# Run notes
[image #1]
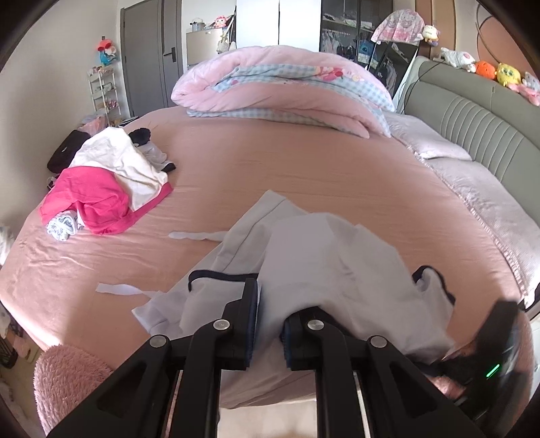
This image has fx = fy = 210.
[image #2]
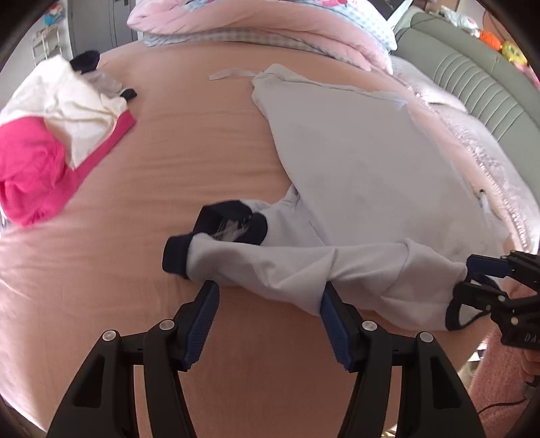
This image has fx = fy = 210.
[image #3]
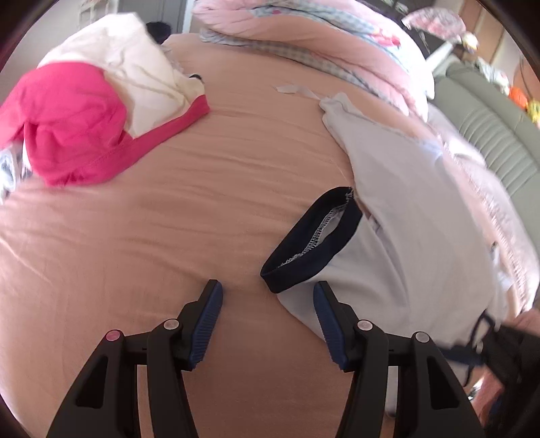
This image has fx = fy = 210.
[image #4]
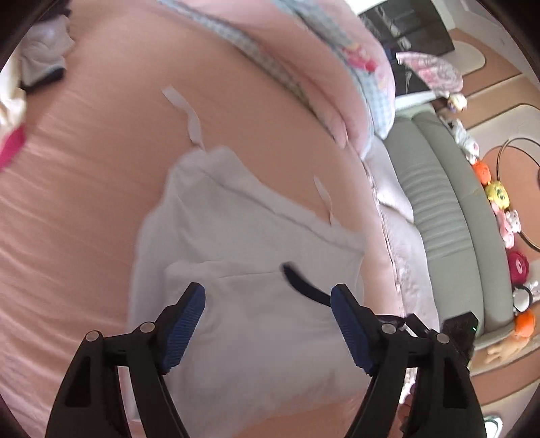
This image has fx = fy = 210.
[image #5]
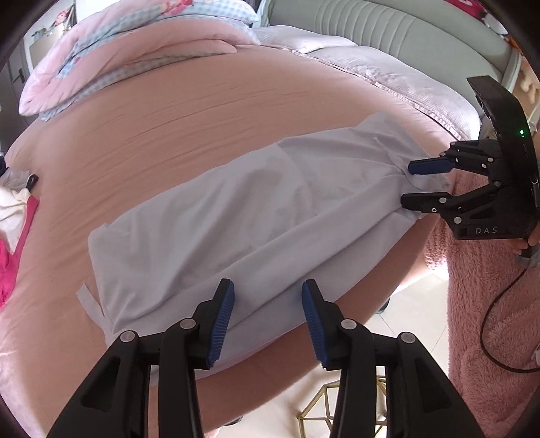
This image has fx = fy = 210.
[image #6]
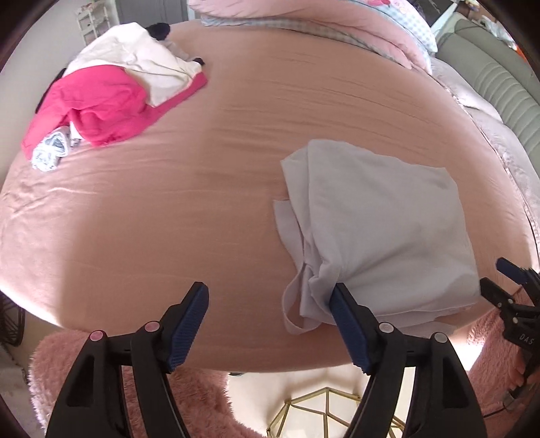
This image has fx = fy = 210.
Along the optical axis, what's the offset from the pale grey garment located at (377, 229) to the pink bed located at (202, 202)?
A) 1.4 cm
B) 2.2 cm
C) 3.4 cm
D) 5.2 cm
D)
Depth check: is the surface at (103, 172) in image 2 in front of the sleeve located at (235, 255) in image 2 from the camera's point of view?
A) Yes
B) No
B)
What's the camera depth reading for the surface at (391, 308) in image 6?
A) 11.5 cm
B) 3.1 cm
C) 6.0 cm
A)
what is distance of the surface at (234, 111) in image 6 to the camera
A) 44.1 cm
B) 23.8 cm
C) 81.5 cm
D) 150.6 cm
B)
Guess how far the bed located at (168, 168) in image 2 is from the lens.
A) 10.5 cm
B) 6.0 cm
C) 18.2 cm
C)
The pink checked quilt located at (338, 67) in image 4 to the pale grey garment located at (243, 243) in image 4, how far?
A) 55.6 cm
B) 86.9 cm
A)
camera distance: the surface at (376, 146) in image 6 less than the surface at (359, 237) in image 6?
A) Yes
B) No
B)
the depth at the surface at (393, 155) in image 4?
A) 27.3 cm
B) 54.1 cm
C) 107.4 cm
C)
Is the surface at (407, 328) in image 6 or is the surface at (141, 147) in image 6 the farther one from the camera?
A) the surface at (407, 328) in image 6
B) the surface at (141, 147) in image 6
B)
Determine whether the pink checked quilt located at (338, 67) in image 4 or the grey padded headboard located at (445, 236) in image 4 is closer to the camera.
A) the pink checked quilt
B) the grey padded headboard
A)
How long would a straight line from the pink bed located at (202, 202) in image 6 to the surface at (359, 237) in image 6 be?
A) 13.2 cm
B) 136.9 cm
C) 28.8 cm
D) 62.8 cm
A)
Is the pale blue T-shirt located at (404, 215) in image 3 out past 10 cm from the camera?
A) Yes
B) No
A)
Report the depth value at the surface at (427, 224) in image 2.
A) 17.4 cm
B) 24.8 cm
A)
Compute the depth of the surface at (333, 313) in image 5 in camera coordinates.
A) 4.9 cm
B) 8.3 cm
B)
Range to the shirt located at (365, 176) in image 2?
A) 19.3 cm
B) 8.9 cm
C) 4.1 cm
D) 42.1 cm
A)
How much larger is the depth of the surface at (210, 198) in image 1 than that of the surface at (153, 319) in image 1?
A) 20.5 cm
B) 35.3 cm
A)
